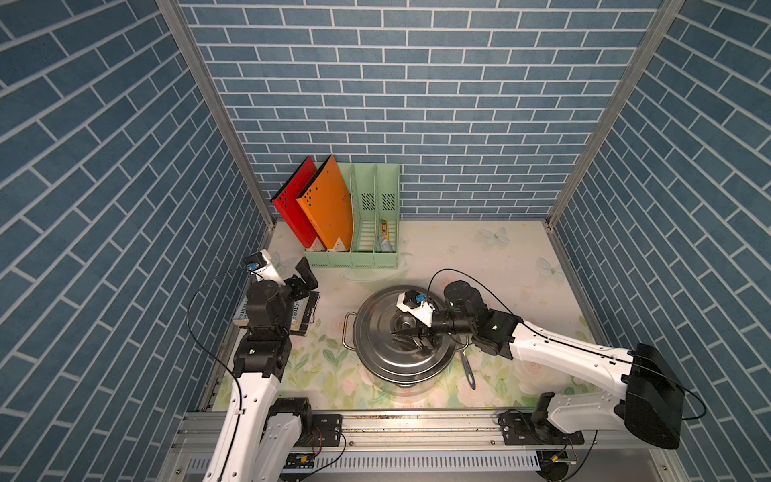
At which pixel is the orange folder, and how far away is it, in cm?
(324, 202), 91.7 cm
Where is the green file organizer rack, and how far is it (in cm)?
(375, 228), 116.3 cm
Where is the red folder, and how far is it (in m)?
(286, 202), 0.887 m
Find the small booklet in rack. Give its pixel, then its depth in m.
(386, 246), 1.119 m
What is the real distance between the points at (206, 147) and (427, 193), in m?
0.74
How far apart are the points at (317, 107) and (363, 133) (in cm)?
15.9
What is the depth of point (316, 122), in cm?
94.0
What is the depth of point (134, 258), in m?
0.62
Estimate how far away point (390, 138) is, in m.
0.99
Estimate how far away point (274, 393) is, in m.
0.51
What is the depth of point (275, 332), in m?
0.54
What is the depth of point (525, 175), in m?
1.11
